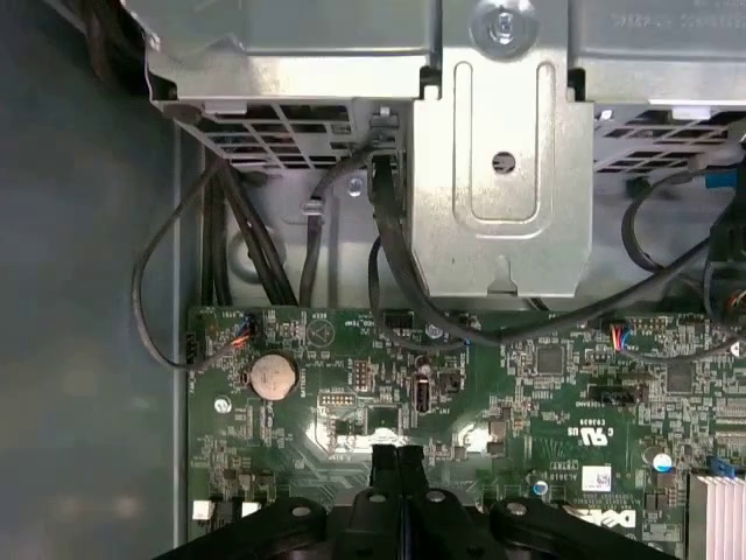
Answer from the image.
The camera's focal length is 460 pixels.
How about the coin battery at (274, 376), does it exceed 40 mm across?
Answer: no
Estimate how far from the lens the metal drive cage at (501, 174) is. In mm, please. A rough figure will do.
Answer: 123 mm
